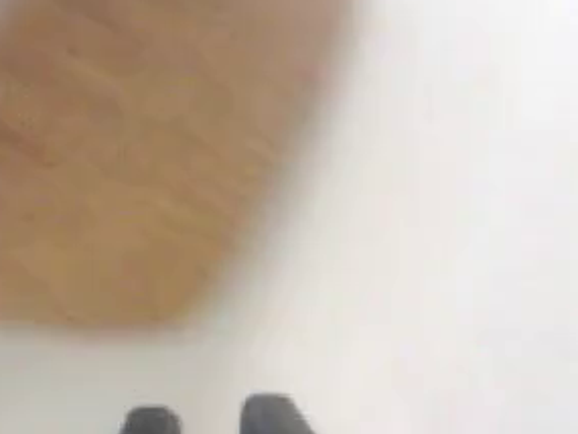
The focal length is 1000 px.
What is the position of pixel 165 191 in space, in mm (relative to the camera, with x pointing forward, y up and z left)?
(287, 7, 36)

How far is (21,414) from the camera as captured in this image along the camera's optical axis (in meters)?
0.393

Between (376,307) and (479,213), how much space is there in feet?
0.155

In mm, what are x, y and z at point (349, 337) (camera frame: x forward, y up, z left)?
(354, -43, -21)

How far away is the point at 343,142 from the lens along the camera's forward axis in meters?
0.370

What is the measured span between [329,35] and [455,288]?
0.096 metres

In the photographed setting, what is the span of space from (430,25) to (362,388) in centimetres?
13.1

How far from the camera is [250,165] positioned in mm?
324

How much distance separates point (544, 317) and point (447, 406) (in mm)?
43

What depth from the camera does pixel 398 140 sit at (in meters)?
0.363

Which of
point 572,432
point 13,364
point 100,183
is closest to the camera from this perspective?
point 100,183

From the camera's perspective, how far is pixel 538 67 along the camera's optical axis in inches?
13.82

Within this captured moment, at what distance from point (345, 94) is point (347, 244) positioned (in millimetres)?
56

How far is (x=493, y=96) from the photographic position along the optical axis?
35.4 cm

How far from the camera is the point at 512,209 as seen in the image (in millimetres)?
344

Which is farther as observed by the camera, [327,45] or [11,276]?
[327,45]

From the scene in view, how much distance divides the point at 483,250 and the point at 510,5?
86mm

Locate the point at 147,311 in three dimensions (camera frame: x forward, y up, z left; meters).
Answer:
(0.330, -0.032, 0.047)

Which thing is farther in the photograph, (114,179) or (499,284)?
(499,284)

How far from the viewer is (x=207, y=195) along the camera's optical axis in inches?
12.12

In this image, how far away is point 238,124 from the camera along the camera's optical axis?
30.2cm

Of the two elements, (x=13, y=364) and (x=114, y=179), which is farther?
(x=13, y=364)

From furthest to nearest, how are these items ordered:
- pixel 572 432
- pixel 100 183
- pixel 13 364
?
pixel 13 364 > pixel 572 432 > pixel 100 183
